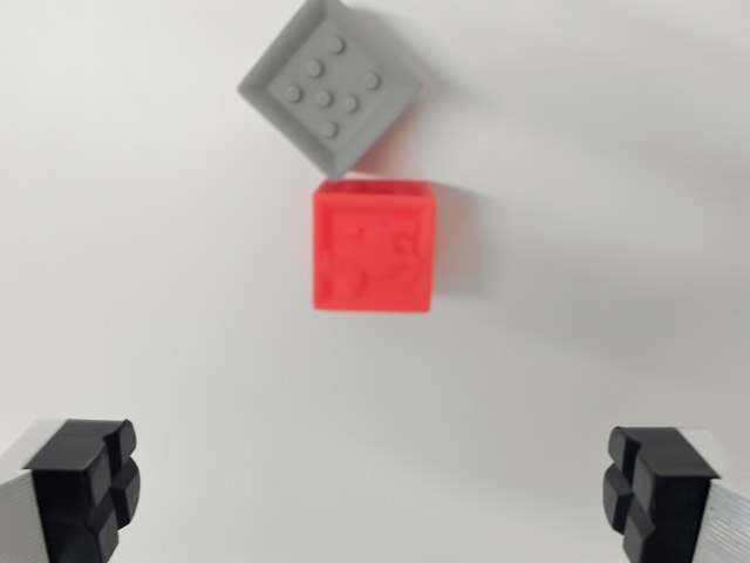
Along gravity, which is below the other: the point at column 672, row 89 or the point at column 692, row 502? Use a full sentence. Of the point at column 672, row 89 and the point at column 692, row 502, the point at column 672, row 89 is lower.
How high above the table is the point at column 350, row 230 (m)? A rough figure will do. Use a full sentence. Relative to the table, the height of the point at column 350, row 230 is 0.05 m.
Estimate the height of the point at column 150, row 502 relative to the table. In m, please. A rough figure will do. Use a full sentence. Measured up from the table, the point at column 150, row 502 is at 0.00 m.
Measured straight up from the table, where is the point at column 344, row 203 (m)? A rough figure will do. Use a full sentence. Measured up from the table, the point at column 344, row 203 is at 0.05 m.
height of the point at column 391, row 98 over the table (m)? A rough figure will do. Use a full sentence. The point at column 391, row 98 is 0.05 m above the table.
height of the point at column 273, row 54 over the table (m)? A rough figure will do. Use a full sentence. Measured up from the table, the point at column 273, row 54 is at 0.05 m.
